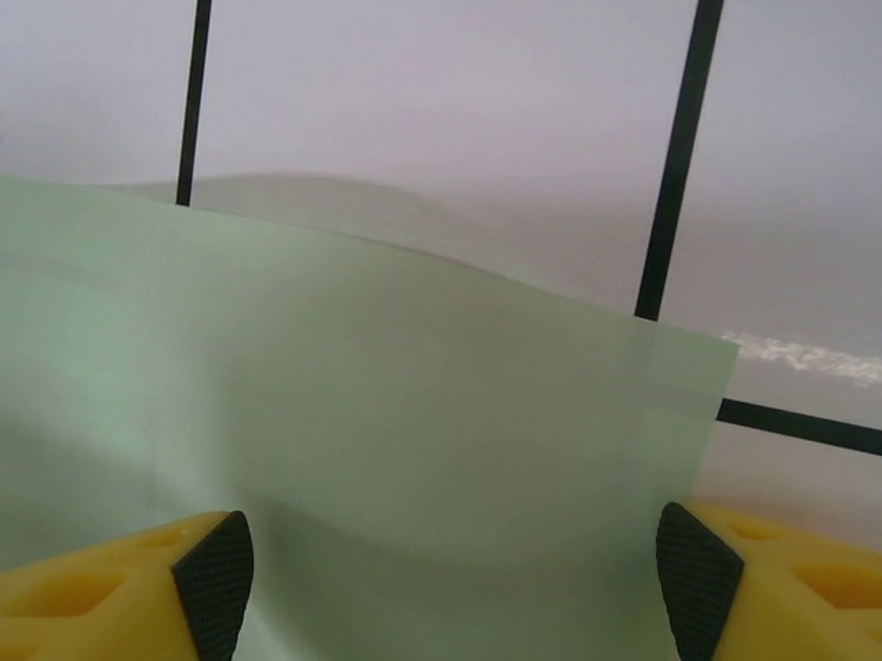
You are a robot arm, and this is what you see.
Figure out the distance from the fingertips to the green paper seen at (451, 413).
2 centimetres
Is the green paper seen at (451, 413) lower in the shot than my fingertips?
no
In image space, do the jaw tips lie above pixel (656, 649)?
yes
